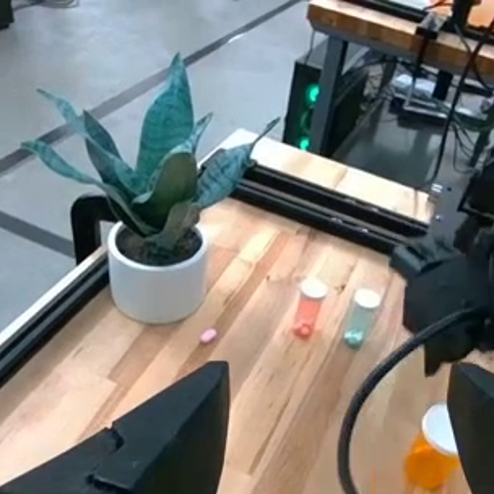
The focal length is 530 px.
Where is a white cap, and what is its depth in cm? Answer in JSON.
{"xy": [436, 424], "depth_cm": 43.7}
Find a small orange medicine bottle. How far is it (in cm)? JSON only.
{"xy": [433, 460], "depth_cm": 43.6}
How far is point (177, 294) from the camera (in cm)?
52.4
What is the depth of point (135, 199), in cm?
44.0
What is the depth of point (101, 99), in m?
2.653
